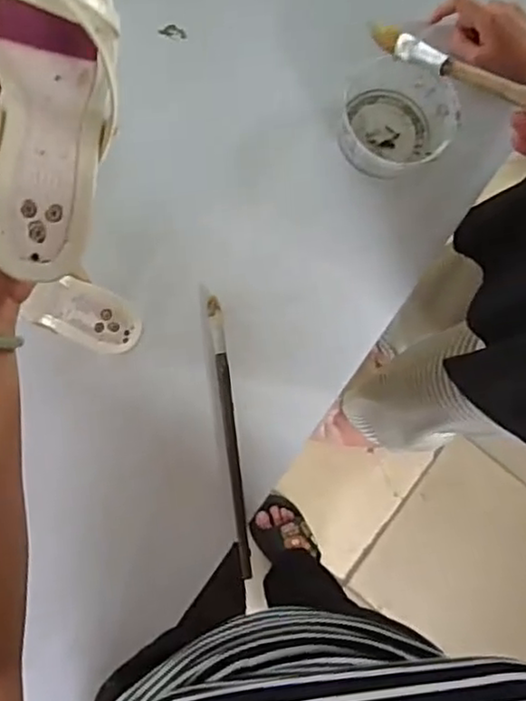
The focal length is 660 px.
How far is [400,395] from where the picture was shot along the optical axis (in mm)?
908

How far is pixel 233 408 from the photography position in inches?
26.08

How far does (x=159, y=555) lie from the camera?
2.115 ft

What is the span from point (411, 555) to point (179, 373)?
119.1 centimetres

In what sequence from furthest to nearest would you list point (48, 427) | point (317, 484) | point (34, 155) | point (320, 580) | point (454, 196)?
point (317, 484) > point (320, 580) > point (454, 196) > point (48, 427) > point (34, 155)

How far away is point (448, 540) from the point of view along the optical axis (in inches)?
62.54

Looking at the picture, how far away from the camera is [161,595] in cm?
64.0

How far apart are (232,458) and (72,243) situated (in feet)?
1.136

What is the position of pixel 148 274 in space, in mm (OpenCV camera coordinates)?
(-117, -78, 664)

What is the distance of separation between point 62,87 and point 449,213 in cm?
44.5

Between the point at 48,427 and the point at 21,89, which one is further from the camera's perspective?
the point at 48,427

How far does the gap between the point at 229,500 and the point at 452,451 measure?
1007 mm

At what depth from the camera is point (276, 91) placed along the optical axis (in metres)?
0.732

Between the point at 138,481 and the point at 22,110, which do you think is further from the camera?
the point at 138,481

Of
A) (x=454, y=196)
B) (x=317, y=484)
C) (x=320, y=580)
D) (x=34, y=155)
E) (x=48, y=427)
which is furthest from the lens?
(x=317, y=484)

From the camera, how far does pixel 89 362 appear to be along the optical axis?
0.633m

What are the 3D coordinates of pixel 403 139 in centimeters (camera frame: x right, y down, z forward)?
(15.1, -22.9, 70.9)

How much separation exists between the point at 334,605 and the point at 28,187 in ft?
3.353

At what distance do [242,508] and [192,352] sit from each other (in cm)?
16.0

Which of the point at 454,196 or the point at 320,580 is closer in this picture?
the point at 454,196

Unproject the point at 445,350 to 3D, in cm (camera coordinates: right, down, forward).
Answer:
(21.3, 0.0, 78.7)

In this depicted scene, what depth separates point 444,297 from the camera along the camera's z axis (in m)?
0.967

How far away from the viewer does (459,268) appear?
3.040ft
